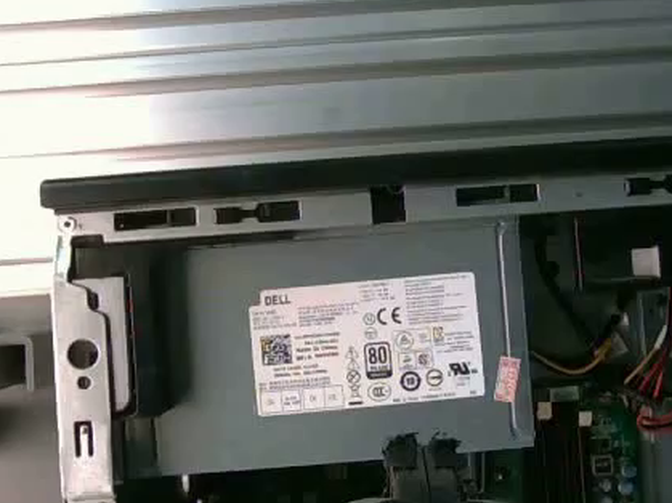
Depth reading at the point at <400, 193>? Answer: about 20.6cm
Depth reading at the point at <437, 430>? Answer: about 21.3cm
Depth reading at the point at <165, 428>? Answer: about 21.8cm
Depth reading at the point at <234, 300>? Answer: about 21.7cm
Depth reading at the point at <528, 470>? Answer: about 34.5cm
